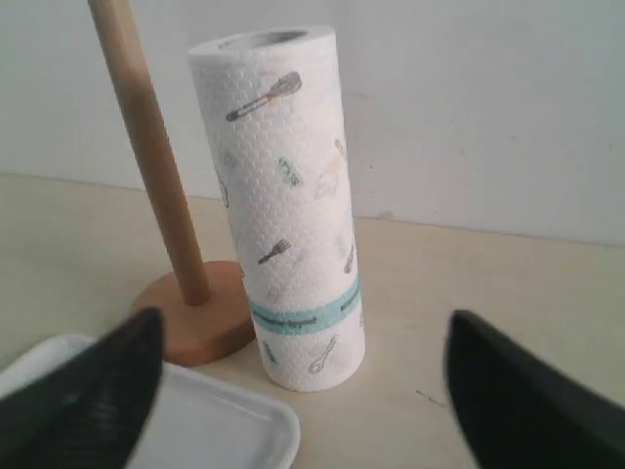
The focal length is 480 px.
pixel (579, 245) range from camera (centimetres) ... 48.1
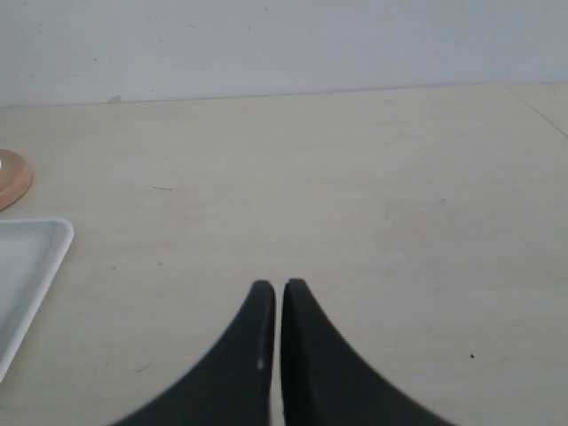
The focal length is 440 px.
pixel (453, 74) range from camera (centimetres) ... 67.4
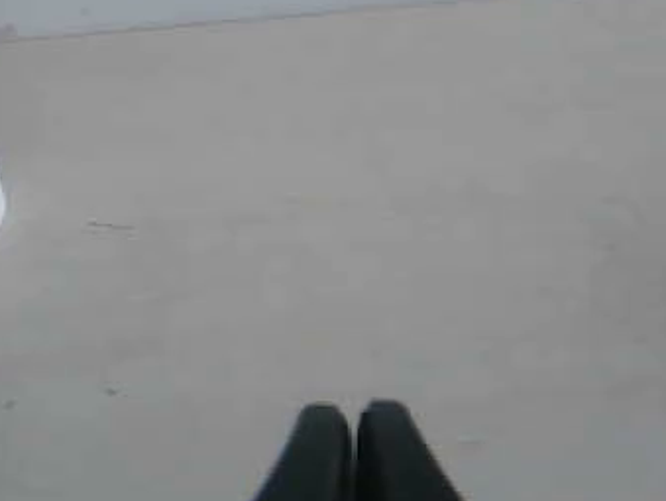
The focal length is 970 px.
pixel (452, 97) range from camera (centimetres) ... 56.5
